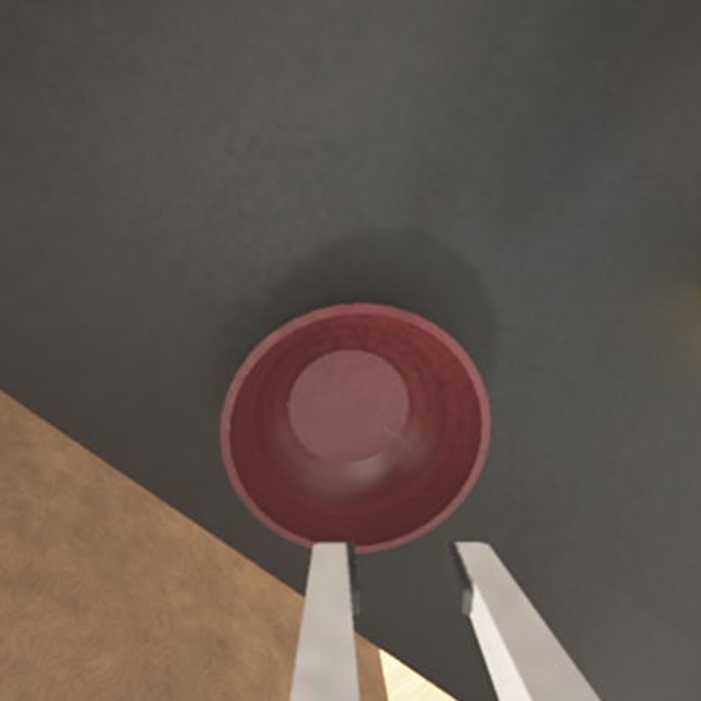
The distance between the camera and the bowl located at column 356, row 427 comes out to 7.7 inches.
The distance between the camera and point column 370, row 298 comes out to 7.4 inches.
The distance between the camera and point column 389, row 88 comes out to 6.8 inches.
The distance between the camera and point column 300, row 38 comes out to 6.6 inches.
